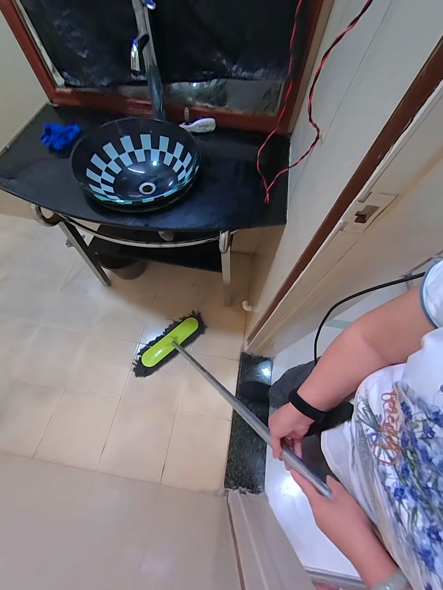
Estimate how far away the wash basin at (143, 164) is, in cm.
73.5
